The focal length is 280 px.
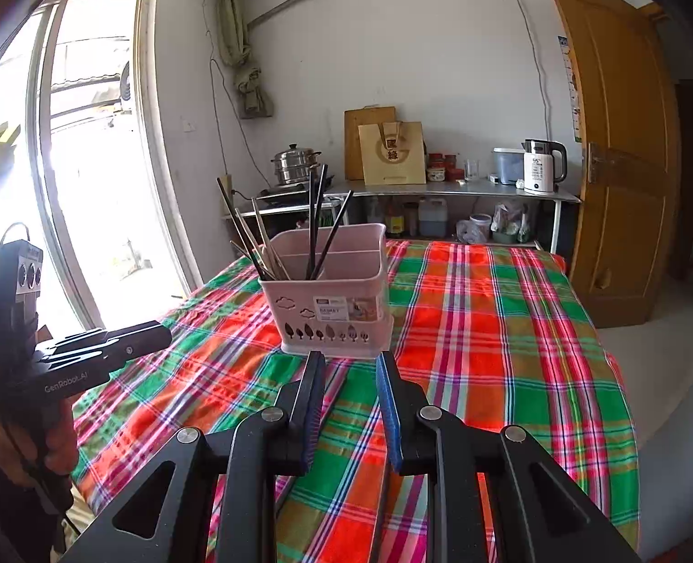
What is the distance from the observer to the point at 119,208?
250.6 centimetres

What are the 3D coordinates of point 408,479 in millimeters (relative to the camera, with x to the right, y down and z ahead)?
(53, 168, 191)

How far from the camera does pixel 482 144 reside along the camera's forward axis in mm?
1294

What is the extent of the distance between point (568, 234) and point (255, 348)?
1.348m

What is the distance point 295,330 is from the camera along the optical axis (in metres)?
0.350

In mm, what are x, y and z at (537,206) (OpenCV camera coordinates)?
(1060, -424, 1255)

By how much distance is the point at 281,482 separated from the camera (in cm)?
20.1

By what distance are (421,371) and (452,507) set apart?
0.271 m

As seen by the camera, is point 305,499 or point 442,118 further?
point 442,118

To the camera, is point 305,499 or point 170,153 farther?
point 170,153

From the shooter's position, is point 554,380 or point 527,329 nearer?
point 554,380

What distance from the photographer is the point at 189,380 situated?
1.083 feet

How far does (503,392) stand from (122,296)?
360.6cm

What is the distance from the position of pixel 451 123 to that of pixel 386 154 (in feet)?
1.522

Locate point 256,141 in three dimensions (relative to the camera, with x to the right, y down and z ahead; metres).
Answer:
(-0.608, -0.948, 1.659)

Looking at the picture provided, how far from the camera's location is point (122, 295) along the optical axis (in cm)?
253.3

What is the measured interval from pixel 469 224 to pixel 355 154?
0.768 metres

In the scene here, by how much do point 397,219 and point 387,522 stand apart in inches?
59.49

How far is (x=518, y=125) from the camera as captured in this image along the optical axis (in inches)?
45.48

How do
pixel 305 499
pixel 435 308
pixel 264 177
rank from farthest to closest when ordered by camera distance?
1. pixel 264 177
2. pixel 435 308
3. pixel 305 499

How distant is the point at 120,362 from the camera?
13.8cm

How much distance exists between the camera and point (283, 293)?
0.323 m

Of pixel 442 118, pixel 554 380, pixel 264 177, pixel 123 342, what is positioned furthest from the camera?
pixel 264 177
